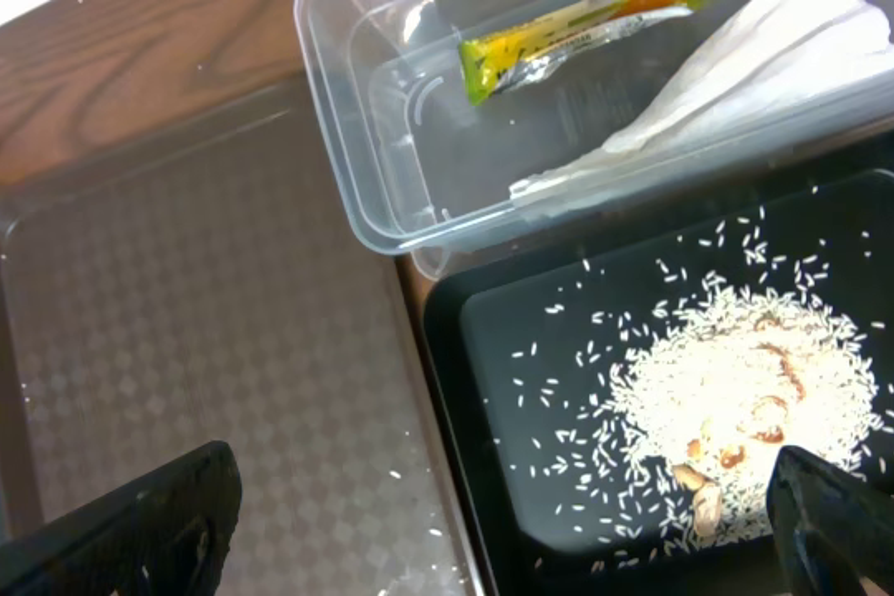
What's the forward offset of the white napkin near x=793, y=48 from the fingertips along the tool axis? 9.1 inches
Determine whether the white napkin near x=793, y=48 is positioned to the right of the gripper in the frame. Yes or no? yes
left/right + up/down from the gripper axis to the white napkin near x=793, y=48 6.0 inches to the right, 2.9 inches up
